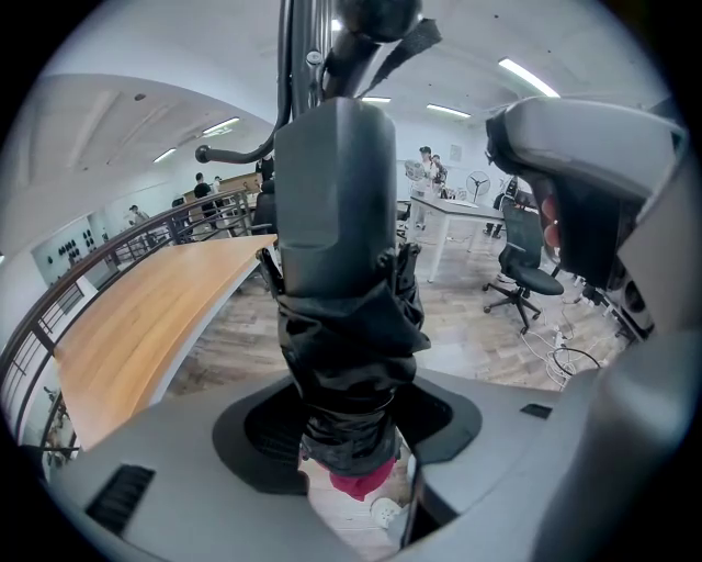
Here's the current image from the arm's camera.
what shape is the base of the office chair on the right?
star-shaped, with spread legs
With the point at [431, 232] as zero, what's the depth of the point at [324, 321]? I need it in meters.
-2.83
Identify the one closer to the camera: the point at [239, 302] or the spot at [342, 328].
spot at [342, 328]
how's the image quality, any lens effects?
It's a fisheye view with dark corners and strong distortion, and the background detail is soft.
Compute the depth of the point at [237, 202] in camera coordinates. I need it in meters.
2.09
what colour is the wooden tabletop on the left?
light orange-brown
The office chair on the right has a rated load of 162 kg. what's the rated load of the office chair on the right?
162 kg
